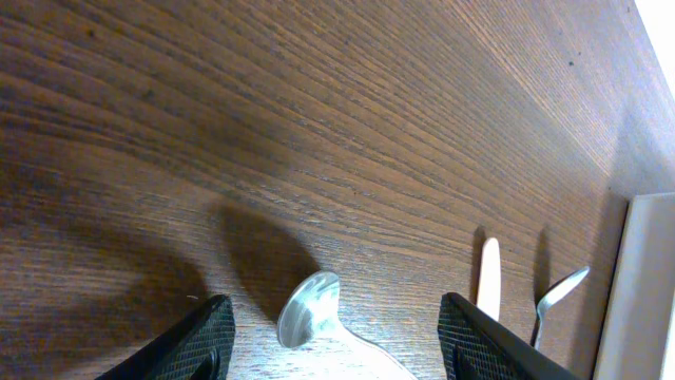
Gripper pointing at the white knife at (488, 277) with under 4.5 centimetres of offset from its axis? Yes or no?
No.
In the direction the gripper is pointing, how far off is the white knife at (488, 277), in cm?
7.4 centimetres.
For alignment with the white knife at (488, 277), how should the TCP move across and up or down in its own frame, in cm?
8.2 centimetres to the right and 5.1 centimetres down.
